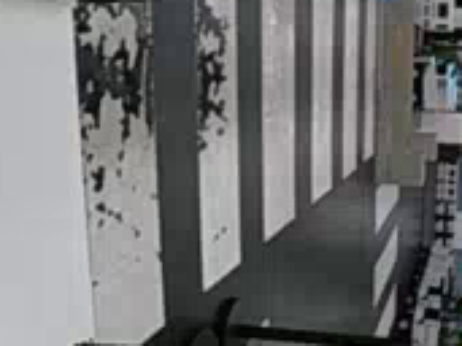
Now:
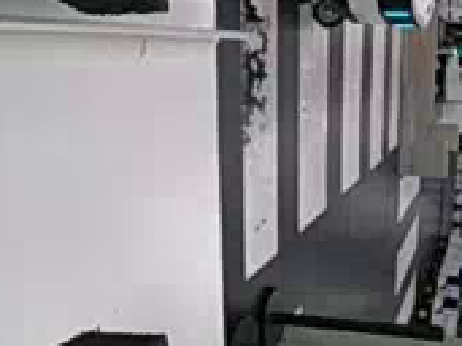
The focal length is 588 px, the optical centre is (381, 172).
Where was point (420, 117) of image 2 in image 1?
[397, 124]
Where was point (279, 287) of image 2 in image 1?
[243, 299]
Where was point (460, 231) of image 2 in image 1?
[442, 241]
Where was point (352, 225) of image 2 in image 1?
[324, 235]
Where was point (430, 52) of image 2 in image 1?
[407, 58]
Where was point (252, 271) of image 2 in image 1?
[211, 282]
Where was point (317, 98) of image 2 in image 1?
[283, 102]
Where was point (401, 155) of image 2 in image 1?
[377, 163]
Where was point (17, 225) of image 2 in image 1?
out of view
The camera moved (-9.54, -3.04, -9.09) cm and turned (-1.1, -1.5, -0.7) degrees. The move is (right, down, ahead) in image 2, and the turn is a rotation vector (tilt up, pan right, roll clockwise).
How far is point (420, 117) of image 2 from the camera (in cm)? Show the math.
Match in image 1: (397, 124)
Lens distortion: small
Without the rotation = (397, 124) rotated by (1.1, 1.5, 0.7) degrees = (413, 113)
Shift in x = 413 - 420 = -7 px, too small to triangulate
Depth ≈ 742.1 cm
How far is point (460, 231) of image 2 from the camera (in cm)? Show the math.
Match in image 1: (442, 241)
Lens distortion: small
Without the rotation = (442, 241) rotated by (1.1, 1.5, 0.7) degrees = (457, 231)
Shift in x = 457 - 460 = -3 px, too small to triangulate
Depth ≈ 1311.3 cm
